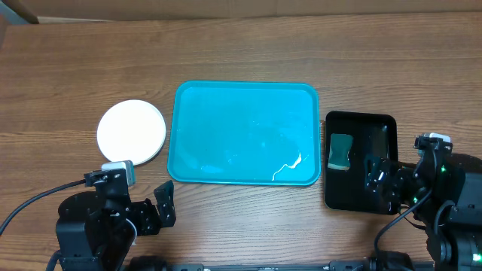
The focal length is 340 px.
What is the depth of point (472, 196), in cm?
45.2
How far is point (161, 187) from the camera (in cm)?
56.4
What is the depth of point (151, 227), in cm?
55.4
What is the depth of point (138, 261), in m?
0.70
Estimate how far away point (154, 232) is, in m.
0.56
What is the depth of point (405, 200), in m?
0.57
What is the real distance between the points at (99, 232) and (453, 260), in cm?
44.9
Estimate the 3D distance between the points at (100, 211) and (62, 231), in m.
0.05
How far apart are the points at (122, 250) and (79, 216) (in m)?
0.10
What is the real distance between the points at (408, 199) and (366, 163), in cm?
11.4
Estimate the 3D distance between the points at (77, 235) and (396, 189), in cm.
49.3
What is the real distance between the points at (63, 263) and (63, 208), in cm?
6.8
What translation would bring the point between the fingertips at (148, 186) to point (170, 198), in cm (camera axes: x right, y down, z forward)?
4.8, 1.6, -3.7
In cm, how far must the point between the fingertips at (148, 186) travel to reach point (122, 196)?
8.3
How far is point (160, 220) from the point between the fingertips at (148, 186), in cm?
9.4
